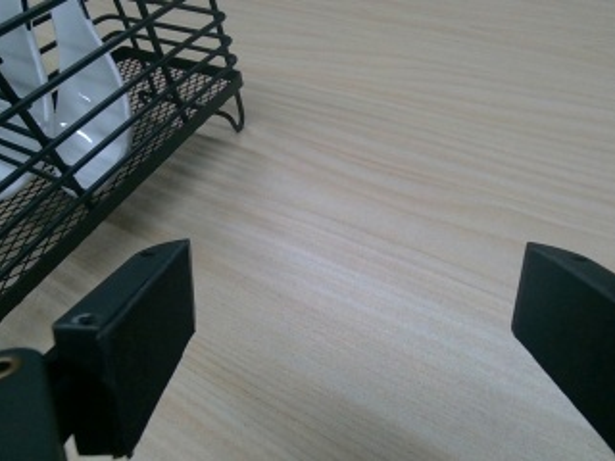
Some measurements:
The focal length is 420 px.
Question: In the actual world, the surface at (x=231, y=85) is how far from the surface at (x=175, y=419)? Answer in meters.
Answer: 0.150 meters

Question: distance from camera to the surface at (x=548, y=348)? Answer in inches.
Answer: 3.3 inches

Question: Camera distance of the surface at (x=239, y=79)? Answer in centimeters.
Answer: 20.9 centimeters

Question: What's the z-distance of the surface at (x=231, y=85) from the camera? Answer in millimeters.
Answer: 205 millimeters

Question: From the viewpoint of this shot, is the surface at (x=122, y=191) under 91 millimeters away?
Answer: no

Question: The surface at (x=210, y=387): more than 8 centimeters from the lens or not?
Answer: yes

